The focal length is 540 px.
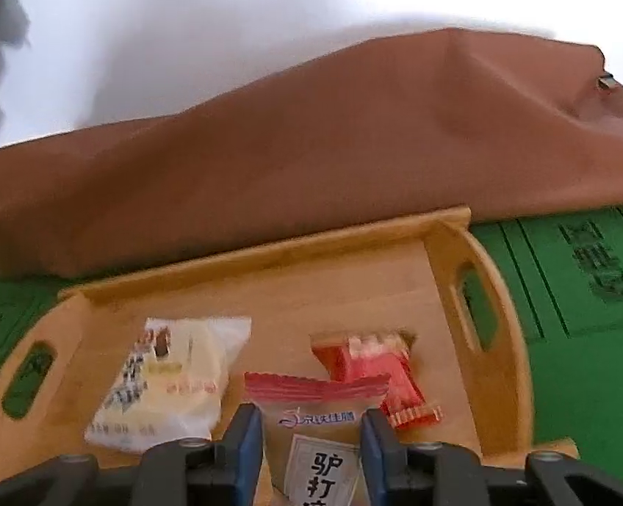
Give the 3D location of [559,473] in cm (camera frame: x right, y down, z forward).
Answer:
(4.2, 3.6, 8.0)

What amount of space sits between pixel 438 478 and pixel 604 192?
423 millimetres

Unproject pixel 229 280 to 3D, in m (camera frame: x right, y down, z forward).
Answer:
(-0.069, 0.023, 0.461)

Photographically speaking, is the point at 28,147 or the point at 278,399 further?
the point at 28,147

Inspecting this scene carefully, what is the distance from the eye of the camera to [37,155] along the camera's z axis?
62.2cm

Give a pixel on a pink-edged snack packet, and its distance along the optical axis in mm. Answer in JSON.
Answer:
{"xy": [315, 465], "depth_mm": 134}

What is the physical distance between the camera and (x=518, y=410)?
0.820 ft

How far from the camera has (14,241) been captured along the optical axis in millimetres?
548

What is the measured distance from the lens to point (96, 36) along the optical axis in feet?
3.037

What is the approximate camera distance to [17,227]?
21.22 inches

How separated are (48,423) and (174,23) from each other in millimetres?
770

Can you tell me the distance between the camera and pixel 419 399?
0.874ft

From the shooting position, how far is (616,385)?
28.0 centimetres

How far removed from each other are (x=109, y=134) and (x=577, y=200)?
0.603 meters

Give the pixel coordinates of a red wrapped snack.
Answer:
[377, 385]

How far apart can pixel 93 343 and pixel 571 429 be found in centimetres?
36.5

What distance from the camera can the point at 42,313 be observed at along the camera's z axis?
0.524m

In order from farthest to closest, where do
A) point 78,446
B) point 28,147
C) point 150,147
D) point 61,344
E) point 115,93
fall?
point 115,93 → point 28,147 → point 150,147 → point 61,344 → point 78,446

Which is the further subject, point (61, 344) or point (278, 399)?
point (61, 344)
